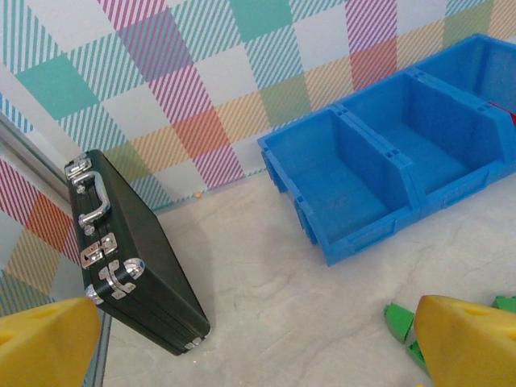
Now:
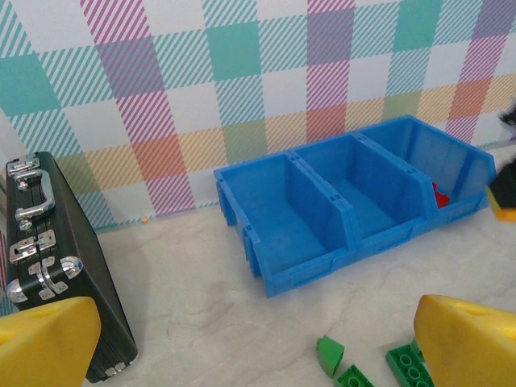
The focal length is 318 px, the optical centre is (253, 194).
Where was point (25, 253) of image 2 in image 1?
[93, 258]
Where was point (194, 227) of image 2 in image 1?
[246, 198]
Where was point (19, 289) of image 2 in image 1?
[95, 293]
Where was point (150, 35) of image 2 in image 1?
[167, 7]
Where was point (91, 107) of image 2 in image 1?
[126, 96]
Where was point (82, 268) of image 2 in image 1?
[144, 266]
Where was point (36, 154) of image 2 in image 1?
[87, 153]
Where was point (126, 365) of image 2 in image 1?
[202, 339]
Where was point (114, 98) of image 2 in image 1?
[146, 82]
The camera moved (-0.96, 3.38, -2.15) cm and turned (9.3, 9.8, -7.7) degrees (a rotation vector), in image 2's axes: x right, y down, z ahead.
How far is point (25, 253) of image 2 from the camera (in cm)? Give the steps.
In image 1: (93, 258)
Lens distortion: small
Without the rotation = (93, 258) rotated by (-9.3, -9.8, 7.7) degrees = (-5, 295)
Parallax in y = 295 - 253 = 42 px
Pixels from centre = 295 - 194 = 101 px
Depth = (focal length × move down - pixels from centre × move ahead) / parallax = (318 × 3.38 - 101 × (-2.15)) / 42 = (1074.84 - (-217.15)) / 42 = 1291.99 / 42 = 30.8 cm
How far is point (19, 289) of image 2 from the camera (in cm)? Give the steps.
In image 1: (95, 293)
Lens distortion: small
Without the rotation = (95, 293) rotated by (-9.3, -9.8, 7.7) degrees = (-13, 338)
Parallax in y = 338 - 289 = 49 px
Pixels from centre = 338 - 194 = 144 px
Depth = (focal length × move down - pixels from centre × move ahead) / parallax = (318 × 3.38 - 144 × (-2.15)) / 49 = (1074.84 - (-309.6)) / 49 = 1384.44 / 49 = 28.3 cm
